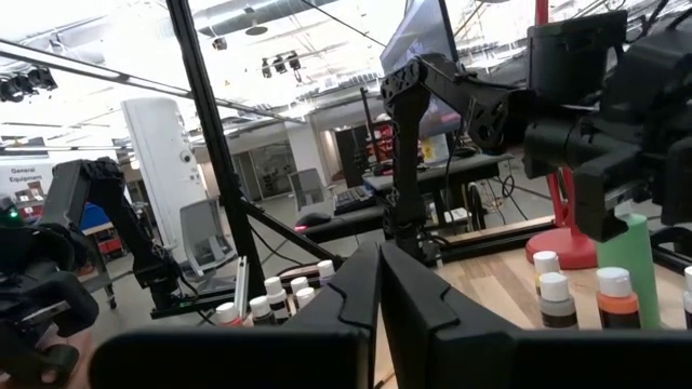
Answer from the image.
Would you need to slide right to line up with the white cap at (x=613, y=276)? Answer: yes
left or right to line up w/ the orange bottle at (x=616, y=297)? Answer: right
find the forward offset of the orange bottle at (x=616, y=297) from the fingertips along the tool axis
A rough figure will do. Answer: 20cm
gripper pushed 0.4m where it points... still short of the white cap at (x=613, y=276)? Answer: no
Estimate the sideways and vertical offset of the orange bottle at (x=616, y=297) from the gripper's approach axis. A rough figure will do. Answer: 26cm right and 16cm down
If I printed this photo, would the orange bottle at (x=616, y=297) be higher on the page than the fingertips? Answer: no
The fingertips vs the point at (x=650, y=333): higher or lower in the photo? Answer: higher
